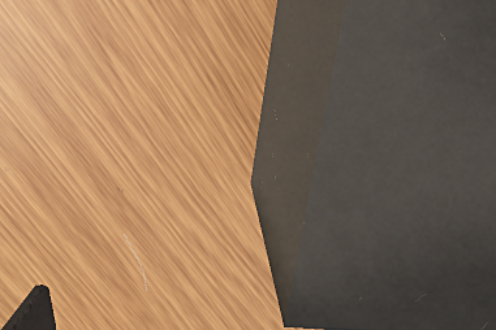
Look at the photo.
Which way is the block from the hand, and how far along each of the hand's axes, in cm? Move 2.1 cm to the right, 5.0 cm up and 0.5 cm back.
Compute the displacement from the fingertips to the point at x=34, y=33 in the end-effector frame. Use cm. To get to the point at x=34, y=33: 7.7 cm to the left, 5.1 cm up and 6.0 cm forward.
Looking at the image, how far left or right of the fingertips is the point at x=137, y=31, in cm? Approximately 4.4 cm to the left.
what's the forward distance to the point at x=137, y=31 from the fingertips along the tool axis
Use cm. The point at x=137, y=31: 6.1 cm.
In the tool frame, what's the up-or-down component of the offset to the point at x=137, y=31 from the tool axis, in cm? Nudge it 5.2 cm up.
